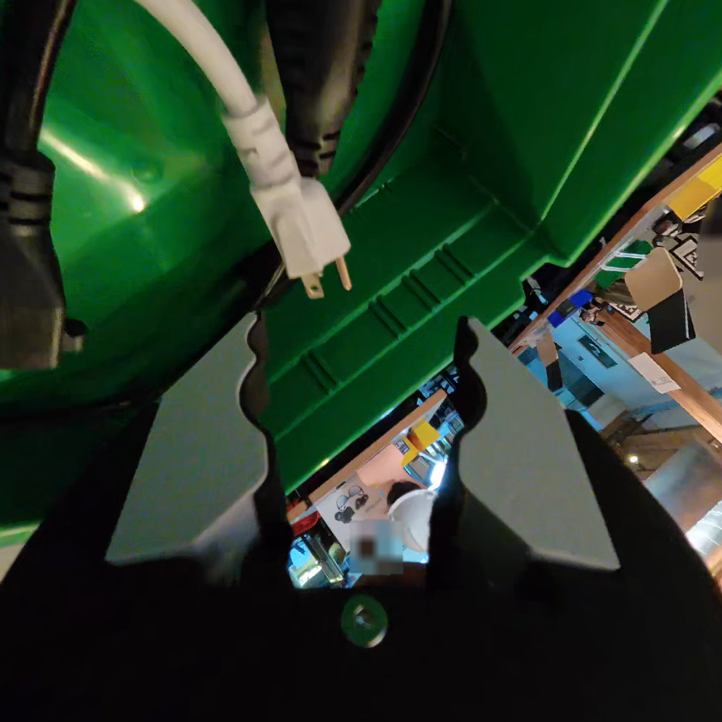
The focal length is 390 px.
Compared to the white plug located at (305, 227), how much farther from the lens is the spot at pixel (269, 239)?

0.064 m

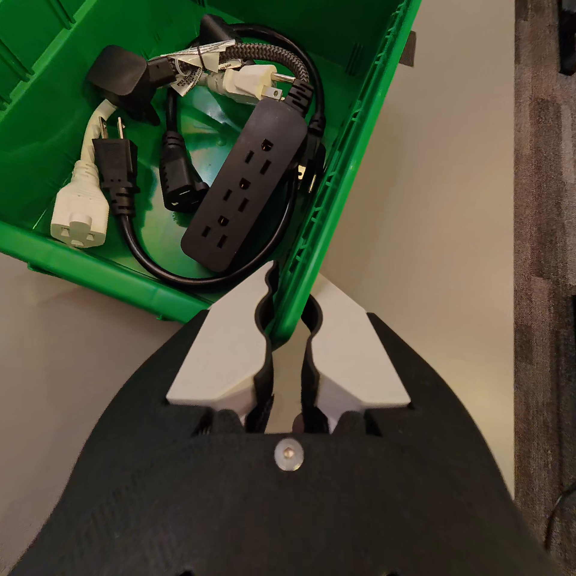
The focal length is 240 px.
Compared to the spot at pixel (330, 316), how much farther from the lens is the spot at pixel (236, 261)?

0.096 m

